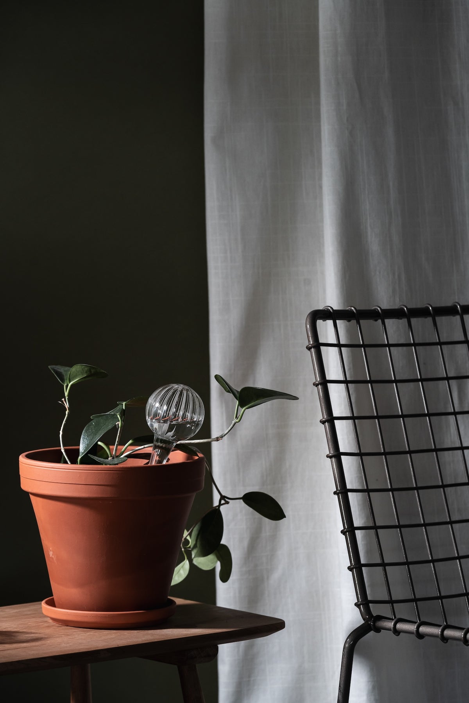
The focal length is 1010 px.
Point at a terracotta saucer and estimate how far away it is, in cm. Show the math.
Pixel: (107, 616)
Opposite edges: (42, 611), (170, 616)
Size in pixels = sqrt((170 - 42)^2 + (616 - 611)^2) = 128 px
True size ≈ 14.1 cm
Depth = focal length * true size / size in pixels = 1010 * 14.1 / 128 = 111.3 cm
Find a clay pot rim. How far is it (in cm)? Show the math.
Pixel: (110, 476)
Opposite edges: (20, 475), (203, 478)
Size in pixels = sqrt((203 - 20)^2 + (478 - 475)^2) = 183 px
True size ≈ 19.9 cm
Depth = focal length * true size / size in pixels = 1010 * 19.9 / 183 = 109.8 cm
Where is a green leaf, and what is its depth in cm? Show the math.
Pixel: (260, 396)
Opposite edges: (237, 398), (297, 396)
Size in pixels = sqrt((297 - 237)^2 + (398 - 396)^2) = 60 px
True size ≈ 7.0 cm
Depth = focal length * true size / size in pixels = 1010 * 7.0 / 60 = 117.8 cm
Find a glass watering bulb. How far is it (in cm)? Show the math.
Pixel: (172, 417)
Opposite edges: (155, 463), (184, 386)
Size in pixels = sqrt((184 - 155)^2 + (463 - 386)^2) = 82 px
True size ≈ 9.4 cm
Depth = focal length * true size / size in pixels = 1010 * 9.4 / 82 = 115.8 cm
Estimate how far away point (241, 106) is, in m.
1.510
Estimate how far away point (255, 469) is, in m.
1.486
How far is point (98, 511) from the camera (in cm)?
110.4
